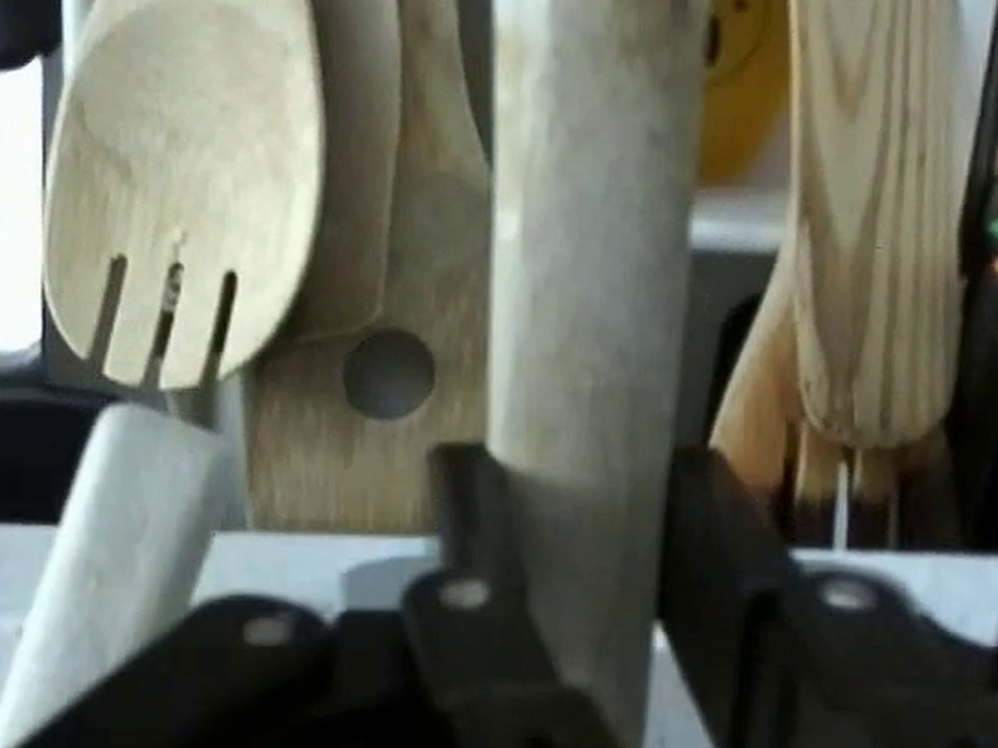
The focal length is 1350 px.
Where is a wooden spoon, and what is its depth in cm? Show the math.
Location: (604, 102)
Edge pixels: (489, 264), (688, 277)
Apparent size = √((688 - 489)² + (277 - 264)²) = 199 px
Actual size ≈ 2.3 cm
Distance = focal length × actual size / apparent size = 1350 × 2.3 / 199 = 15.6 cm
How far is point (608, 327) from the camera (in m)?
0.155
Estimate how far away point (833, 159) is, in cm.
27.1
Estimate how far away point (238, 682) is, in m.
0.113
